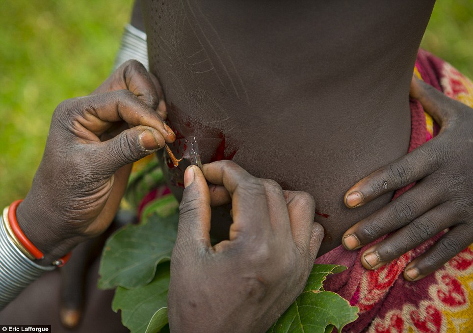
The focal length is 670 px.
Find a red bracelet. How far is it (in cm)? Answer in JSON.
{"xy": [27, 240], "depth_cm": 51.5}
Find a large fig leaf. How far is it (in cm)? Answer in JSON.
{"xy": [138, 251], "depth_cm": 57.2}
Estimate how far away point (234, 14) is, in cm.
42.7
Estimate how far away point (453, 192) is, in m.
0.48
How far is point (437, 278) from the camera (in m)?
0.49
